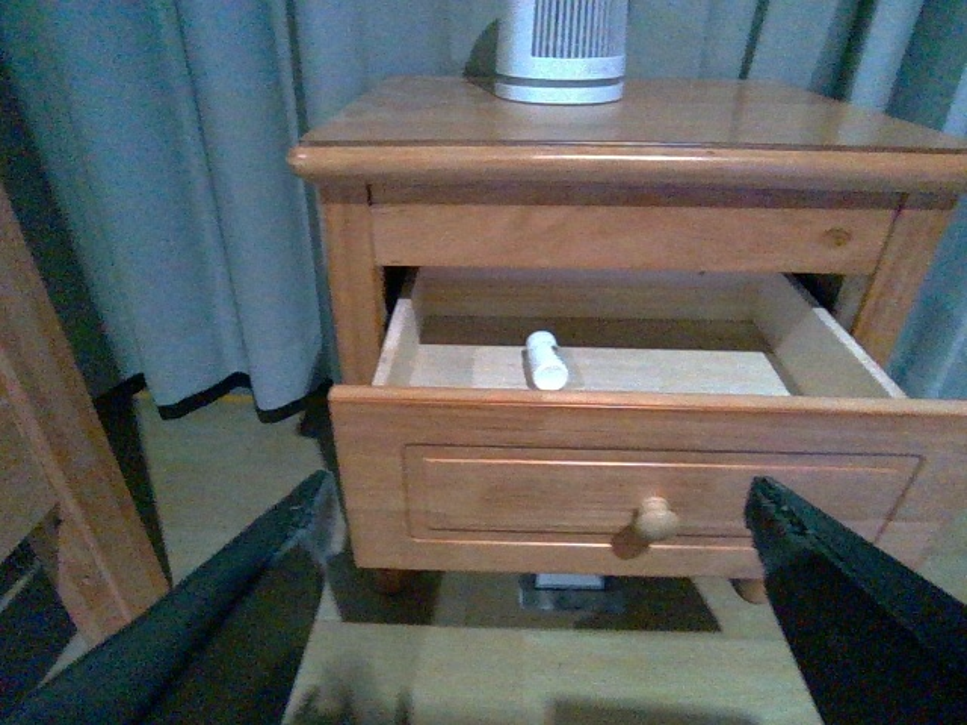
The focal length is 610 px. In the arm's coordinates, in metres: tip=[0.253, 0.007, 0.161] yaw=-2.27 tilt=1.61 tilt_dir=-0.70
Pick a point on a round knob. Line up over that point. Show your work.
Round knob: at (653, 521)
Going straight down, the gripper lands: below the image
Error right in the image ≈ 0.106 m
Error up in the image ≈ 0.219 m
Image right, in the arm's axes = (cos(yaw), sin(yaw)) = (cos(-2.27), sin(-2.27)) = (-0.644, -0.765)
Image up, in the arm's axes = (-sin(yaw), cos(yaw)) = (0.765, -0.644)
Move = error right × image right + error up × image up = 0.106 × (-0.644, -0.765) + 0.219 × (0.765, -0.644) = (0.099, -0.222) m
Target = tip + move = (0.253, 0.007) + (0.099, -0.222) = (0.352, -0.215) m
Distance to move = √(0.099² + (-0.222)²) = 0.243 m
Already lined up (within 0.02 m)? 0.243 ≥ 0.02, so no
